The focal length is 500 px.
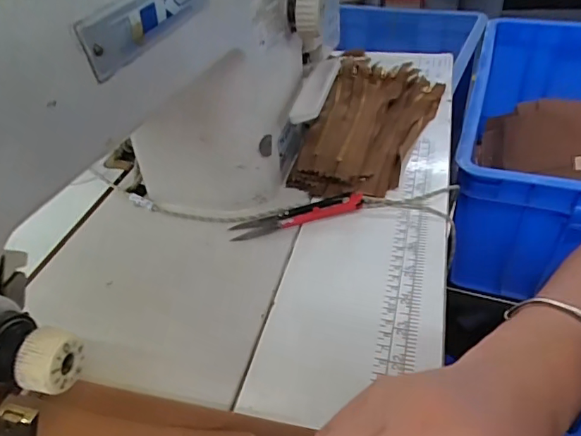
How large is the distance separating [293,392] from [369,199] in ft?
0.582

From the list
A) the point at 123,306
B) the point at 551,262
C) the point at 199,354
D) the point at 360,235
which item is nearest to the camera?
the point at 199,354

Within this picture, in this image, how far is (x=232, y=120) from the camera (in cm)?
36.3

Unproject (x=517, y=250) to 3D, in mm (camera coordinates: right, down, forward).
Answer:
(274, 40, 607)

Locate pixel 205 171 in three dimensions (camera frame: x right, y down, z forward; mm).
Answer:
(-67, -36, 393)

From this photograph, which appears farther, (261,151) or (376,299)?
(261,151)

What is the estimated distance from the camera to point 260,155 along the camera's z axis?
15.37 inches

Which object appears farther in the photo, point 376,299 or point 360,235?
point 360,235

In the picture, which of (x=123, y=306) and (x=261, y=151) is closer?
(x=123, y=306)

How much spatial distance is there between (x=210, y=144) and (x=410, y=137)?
19.4 cm

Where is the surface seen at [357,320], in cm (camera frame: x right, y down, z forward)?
(4.2, 6.5, 31.9)

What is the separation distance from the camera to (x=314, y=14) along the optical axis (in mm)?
388

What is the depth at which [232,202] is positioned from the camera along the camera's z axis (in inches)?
16.10

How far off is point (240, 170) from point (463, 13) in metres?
0.751

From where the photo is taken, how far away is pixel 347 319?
31.9 cm

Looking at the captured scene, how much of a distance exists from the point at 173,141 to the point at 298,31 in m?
0.134

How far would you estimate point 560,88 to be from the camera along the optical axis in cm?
84.3

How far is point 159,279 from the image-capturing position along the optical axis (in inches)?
14.40

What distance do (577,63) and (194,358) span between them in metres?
0.835

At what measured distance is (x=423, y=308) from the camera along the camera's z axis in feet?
1.059

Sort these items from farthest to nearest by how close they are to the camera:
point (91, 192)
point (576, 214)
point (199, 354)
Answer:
point (576, 214), point (91, 192), point (199, 354)

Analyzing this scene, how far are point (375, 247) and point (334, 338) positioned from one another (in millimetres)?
89

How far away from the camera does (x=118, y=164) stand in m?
0.481
